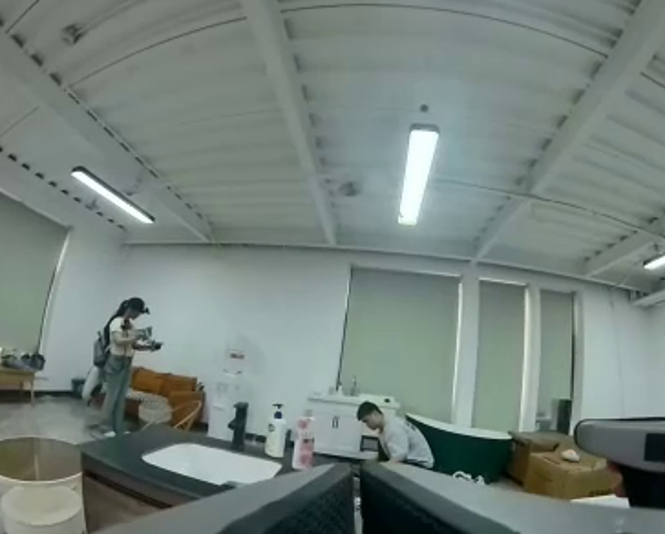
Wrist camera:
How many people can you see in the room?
Two people
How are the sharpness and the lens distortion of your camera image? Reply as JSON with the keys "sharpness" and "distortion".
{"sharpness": "slightly soft", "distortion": "wide-angle, with straight lines curved"}
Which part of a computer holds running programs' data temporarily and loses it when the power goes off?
RAM (main memory)
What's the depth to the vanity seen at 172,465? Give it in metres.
0.70
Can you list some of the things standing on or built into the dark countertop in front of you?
White sink, black faucet, white pump bottle, pink bottle
